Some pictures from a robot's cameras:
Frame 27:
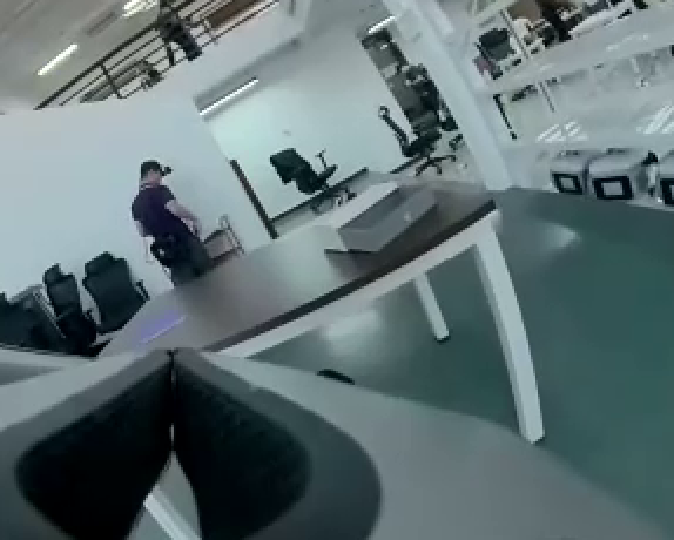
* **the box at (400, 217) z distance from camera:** 0.9 metres.
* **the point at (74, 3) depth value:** 4.5 metres.
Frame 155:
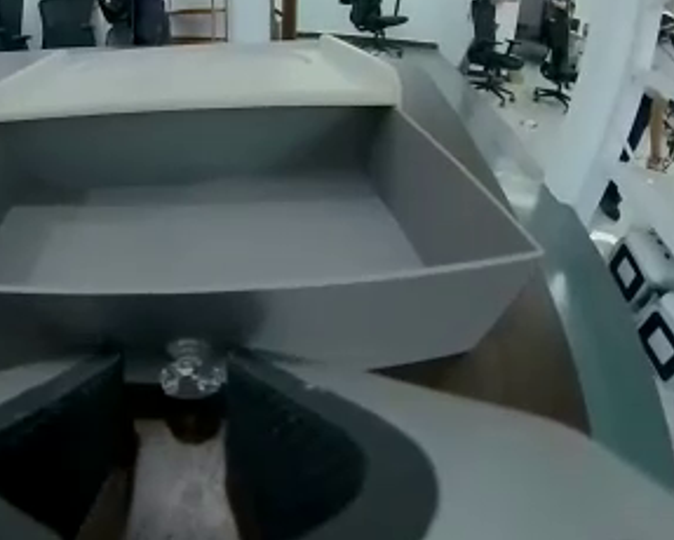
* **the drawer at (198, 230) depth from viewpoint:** 0.2 metres.
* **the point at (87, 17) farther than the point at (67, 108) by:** 1.7 metres.
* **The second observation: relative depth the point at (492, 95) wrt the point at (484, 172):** 3.9 metres.
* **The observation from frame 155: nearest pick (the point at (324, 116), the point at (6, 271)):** The point at (6, 271).
